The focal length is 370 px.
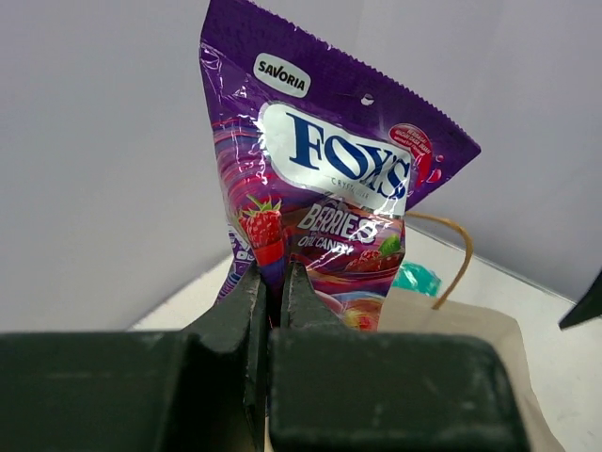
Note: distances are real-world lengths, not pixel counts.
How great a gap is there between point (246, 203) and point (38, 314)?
43.6cm

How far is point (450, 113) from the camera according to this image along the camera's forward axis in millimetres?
669

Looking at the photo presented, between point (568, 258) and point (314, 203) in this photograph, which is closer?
point (314, 203)

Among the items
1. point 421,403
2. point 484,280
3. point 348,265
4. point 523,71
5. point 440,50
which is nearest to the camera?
point 421,403

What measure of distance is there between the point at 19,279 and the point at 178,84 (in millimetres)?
279

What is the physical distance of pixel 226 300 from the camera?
0.100 metres

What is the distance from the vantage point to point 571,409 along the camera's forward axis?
510 mm

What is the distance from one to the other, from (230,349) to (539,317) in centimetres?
71.9

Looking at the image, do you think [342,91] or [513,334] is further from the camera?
[513,334]

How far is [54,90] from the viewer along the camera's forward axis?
1.098 feet

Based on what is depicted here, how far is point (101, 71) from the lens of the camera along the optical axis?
36.0 cm

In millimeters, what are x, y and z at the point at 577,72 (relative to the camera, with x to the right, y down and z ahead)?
(415, -230, 535)

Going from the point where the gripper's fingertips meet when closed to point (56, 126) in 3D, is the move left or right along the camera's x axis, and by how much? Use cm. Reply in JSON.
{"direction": "left", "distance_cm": 22.2}

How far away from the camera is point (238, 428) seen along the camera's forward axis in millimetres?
70

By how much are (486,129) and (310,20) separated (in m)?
0.355

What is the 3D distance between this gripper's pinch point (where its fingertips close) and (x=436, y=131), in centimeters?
9.4

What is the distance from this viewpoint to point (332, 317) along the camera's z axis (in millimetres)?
88

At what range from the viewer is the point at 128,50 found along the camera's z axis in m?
0.372

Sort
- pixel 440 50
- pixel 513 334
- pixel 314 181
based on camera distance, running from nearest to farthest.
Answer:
pixel 314 181, pixel 513 334, pixel 440 50

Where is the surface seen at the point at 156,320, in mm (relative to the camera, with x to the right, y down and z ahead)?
(-215, 143, 577)

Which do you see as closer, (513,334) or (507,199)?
(513,334)

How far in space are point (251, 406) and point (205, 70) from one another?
0.335 feet

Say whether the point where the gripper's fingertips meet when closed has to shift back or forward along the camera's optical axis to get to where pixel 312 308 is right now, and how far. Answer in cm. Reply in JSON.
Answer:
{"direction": "back", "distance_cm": 5.5}

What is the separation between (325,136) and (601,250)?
0.719 meters

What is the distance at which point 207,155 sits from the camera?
0.534 meters

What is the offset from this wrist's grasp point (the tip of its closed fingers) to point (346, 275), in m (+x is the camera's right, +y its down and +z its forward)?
(0.027, 0.002, 0.004)

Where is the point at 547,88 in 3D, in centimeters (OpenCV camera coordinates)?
(39.3, -21.9, 56.5)
